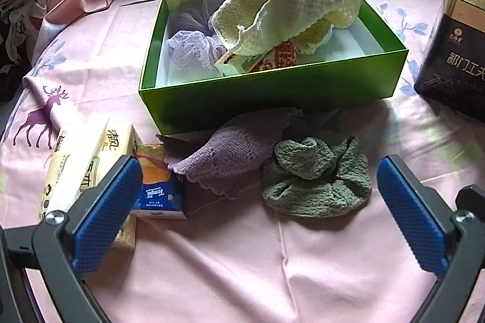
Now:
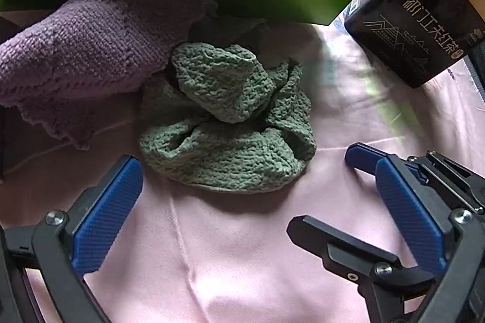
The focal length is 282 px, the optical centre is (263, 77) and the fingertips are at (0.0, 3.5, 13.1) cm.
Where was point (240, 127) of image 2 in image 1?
[317, 181]
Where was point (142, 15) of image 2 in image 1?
[254, 132]
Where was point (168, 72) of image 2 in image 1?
[273, 157]
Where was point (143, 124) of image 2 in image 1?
[264, 184]
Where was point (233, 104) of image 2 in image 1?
[308, 169]
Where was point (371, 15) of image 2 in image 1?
[429, 74]
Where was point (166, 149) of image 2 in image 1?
[274, 195]
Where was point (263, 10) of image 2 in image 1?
[339, 103]
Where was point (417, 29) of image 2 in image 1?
[466, 75]
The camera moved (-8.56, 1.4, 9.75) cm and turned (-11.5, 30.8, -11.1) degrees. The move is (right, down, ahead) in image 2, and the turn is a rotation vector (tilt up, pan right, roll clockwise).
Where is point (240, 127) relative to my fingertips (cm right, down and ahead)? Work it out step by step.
Match in image 1: (317, 181)
Lens distortion: small
Corrected for the turn = (317, 181) rotated by (11.5, -30.8, 11.1) degrees = (146, 117)
Parallax in x = 146 - 240 = -94 px
Pixels from centre = 146 - 263 = -117 px
Depth = (focal length × move right - pixels from centre × move ahead) / parallax = (282 × (-8.56) - (-117) × 9.75) / (-94) = (-2413.92 - (-1140.75)) / (-94) = -1273.17 / (-94) = 13.5 cm
Right of the camera = (x - centre x) × depth / focal length = (240 - 263) × 13.5 / 282 = -1.1 cm
Down from the camera = (y - centre y) × depth / focal length = (127 - 77) × 13.5 / 282 = 2.4 cm
From the fingertips = (right, down, depth) - fingertips = (-1.1, 2.4, 13.5) - (0.0, 3.5, 13.1) = (-1.1, -1.1, 0.4) cm
Would closing now pinch that exact spot? maybe
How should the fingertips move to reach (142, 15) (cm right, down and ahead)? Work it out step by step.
Match in image 1: (254, 132)
Lens distortion: too large to triangulate
Depth by eye ≈ 11.8 cm
Right of the camera ≈ -5.5 cm
Down from the camera ≈ -2.8 cm
From the fingertips = (right, down, depth) - fingertips = (-5.5, -2.8, 11.8) - (0.0, 3.5, 13.1) = (-5.5, -6.3, -1.3) cm
Would closing now pinch that exact spot? no
